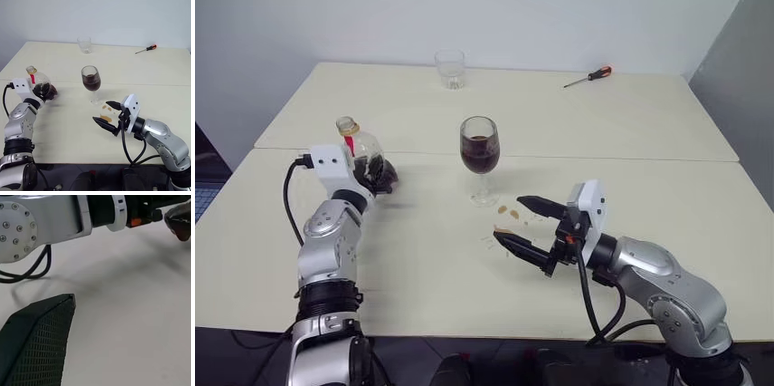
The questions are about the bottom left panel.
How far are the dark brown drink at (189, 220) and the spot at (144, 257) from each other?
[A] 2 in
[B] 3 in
[B]
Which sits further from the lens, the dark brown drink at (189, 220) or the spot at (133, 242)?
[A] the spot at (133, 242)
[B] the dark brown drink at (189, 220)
[A]
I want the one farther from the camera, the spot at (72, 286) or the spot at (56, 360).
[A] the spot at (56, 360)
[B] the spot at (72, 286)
[B]
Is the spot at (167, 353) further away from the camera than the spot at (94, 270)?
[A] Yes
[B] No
[B]
